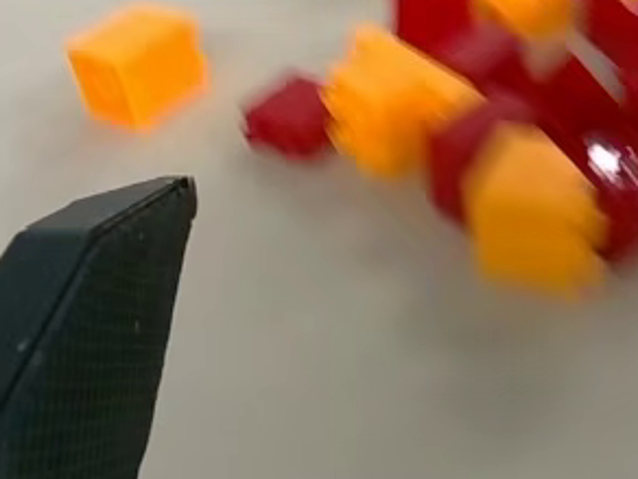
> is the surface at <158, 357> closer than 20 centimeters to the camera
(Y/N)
Y
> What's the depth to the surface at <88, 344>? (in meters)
0.074 meters
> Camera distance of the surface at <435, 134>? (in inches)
9.6 inches
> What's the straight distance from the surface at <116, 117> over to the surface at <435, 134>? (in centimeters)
13.7 centimeters
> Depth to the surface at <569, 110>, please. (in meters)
0.253 meters
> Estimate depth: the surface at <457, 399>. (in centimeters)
20.7 centimeters
